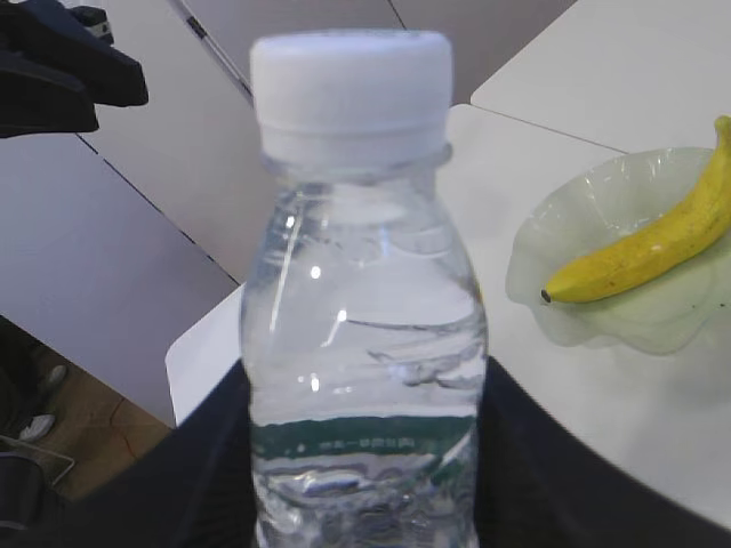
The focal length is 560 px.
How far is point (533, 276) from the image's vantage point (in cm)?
51.9

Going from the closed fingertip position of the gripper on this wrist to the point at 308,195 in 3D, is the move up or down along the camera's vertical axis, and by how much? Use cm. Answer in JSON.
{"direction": "up", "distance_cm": 3.4}

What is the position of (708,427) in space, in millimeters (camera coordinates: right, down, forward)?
(235, 121, 389)

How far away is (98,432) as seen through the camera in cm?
253.1

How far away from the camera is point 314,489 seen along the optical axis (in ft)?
0.280

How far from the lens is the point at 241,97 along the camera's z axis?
126.4 cm

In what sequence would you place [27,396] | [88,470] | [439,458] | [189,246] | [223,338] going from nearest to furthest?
[439,458] < [223,338] < [189,246] < [88,470] < [27,396]

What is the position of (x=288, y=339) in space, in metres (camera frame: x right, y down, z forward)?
(-0.012, 0.014, 0.087)

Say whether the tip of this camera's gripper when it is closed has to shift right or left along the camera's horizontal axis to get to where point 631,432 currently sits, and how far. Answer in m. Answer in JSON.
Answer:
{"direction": "right", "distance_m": 0.195}

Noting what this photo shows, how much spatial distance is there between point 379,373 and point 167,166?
1.351 metres

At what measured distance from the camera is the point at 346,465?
0.084 metres

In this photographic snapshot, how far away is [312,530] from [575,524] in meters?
0.042

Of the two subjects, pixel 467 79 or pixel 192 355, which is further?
pixel 467 79

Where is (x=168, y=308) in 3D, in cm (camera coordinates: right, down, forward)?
(-54.5, 15.7, 154.4)

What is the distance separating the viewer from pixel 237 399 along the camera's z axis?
0.313ft

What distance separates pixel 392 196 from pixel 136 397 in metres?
1.719

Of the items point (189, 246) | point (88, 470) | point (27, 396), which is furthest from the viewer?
point (27, 396)

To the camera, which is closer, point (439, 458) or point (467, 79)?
point (439, 458)

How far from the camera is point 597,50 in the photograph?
79.3cm

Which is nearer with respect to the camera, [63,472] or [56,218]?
[56,218]

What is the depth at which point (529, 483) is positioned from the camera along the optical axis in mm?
72

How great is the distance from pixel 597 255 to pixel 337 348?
46.0cm

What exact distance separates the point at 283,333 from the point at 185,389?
764 millimetres

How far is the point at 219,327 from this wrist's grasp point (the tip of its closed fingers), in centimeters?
76.7

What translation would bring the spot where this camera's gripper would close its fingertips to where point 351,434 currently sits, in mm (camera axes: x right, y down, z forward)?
(-1, 2, -38)

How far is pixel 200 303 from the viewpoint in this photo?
5.182ft
